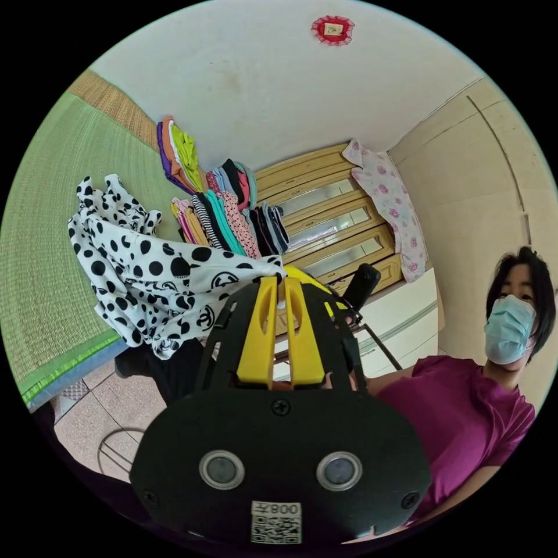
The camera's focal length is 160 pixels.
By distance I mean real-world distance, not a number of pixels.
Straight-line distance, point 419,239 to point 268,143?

approx 206.4 cm

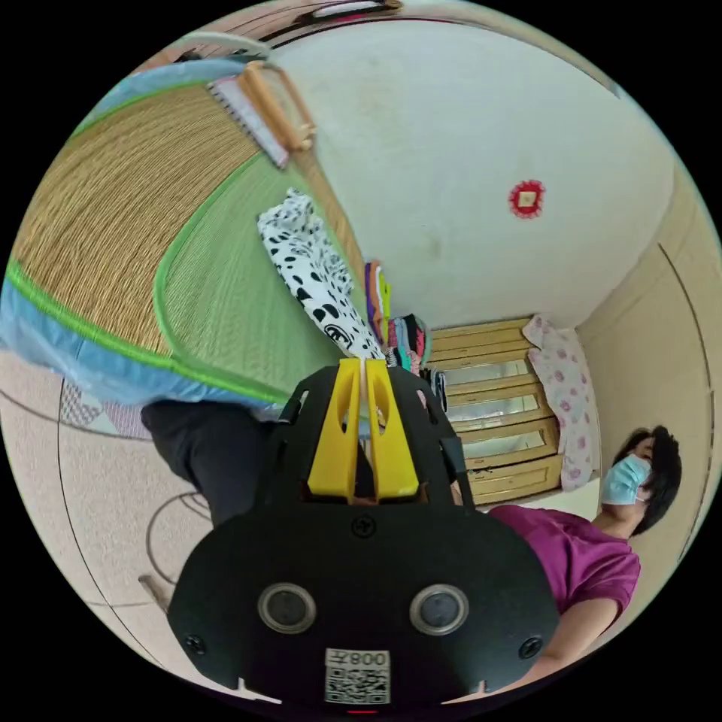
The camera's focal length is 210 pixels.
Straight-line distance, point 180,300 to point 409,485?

approx 32.3 cm

